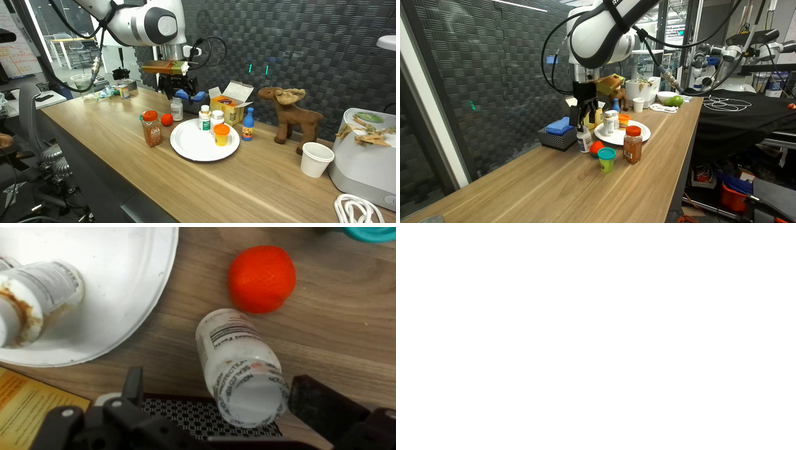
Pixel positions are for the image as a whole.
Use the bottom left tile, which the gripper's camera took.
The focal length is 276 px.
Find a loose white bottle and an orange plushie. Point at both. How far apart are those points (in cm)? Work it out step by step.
Loose white bottle: pixel (235, 352), depth ≈ 15.1 cm
Orange plushie: pixel (261, 279), depth ≈ 16.8 cm
Gap across the image ≈ 4.8 cm
Depth gap = 16.8 − 15.1 = 1.7 cm
Straight-line distance = √(gap across the image² + depth gap²) = √(4.8² + 1.7²) = 5.1 cm
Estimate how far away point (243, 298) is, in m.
0.17
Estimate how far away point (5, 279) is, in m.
0.14
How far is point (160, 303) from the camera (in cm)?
21.9
